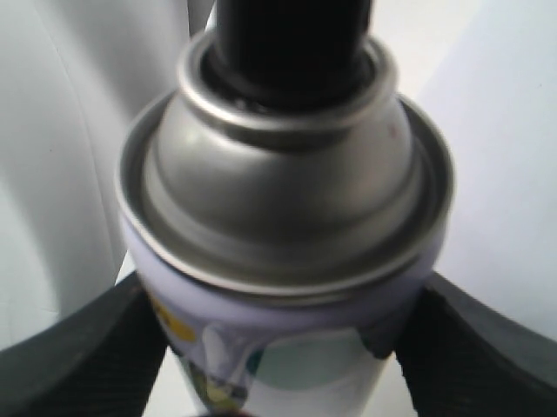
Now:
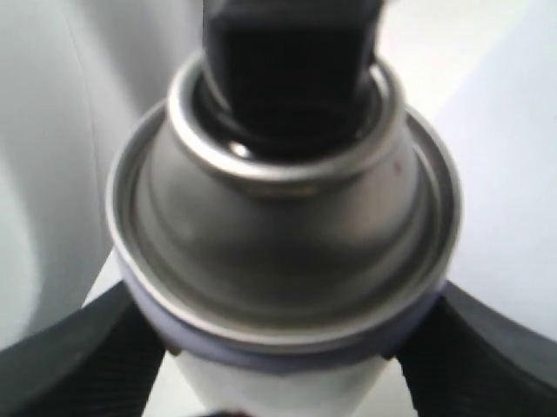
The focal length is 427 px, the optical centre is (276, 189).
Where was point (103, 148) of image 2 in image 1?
[102, 162]
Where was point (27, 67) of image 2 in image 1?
[18, 88]
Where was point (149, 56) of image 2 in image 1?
[137, 65]
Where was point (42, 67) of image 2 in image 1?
[32, 87]
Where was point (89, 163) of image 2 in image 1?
[90, 178]
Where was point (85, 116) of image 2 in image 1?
[81, 132]
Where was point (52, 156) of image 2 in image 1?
[53, 175]
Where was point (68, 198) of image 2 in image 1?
[73, 214]
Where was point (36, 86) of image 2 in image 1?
[28, 106]
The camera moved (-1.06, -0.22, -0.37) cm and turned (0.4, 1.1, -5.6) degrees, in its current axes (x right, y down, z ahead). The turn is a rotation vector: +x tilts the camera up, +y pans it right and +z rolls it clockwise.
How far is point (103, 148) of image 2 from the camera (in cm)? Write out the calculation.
In image 1: (102, 162)
Lens distortion: small
With the camera's turn undone = (102, 162) rotated by (-0.4, -1.1, 5.6) degrees = (96, 147)
Parallax in x = 96 - 103 = -7 px, too small to triangulate
Depth ≈ 78.4 cm
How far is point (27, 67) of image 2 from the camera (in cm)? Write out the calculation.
In image 1: (18, 88)
Lens distortion: small
With the camera's turn undone = (18, 88) rotated by (-0.4, -1.1, 5.6) degrees = (18, 65)
Parallax in x = 18 - 27 = -9 px, too small to triangulate
Depth ≈ 63.5 cm
